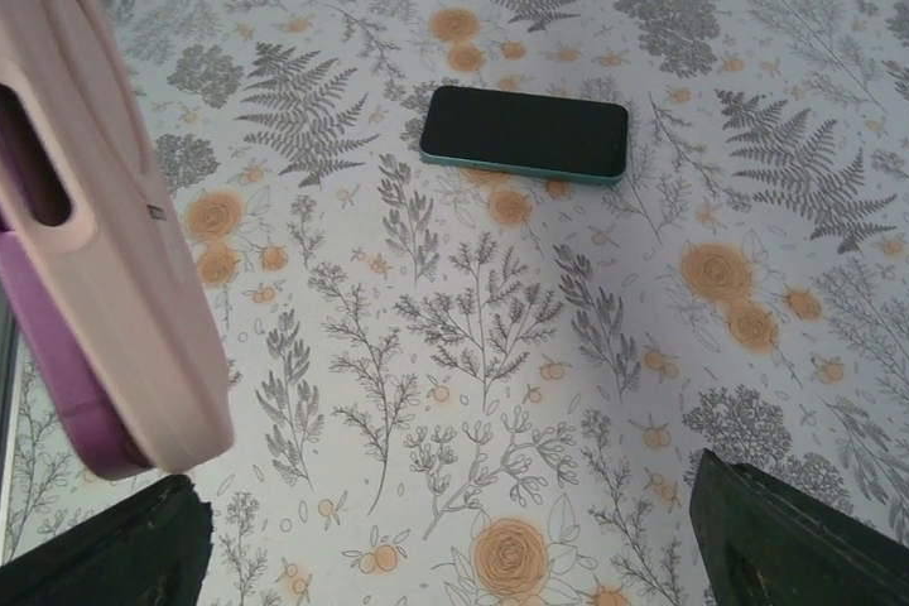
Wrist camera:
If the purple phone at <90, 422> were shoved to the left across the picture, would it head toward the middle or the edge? the edge
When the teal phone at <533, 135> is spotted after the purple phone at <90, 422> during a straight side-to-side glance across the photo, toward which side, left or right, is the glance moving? right
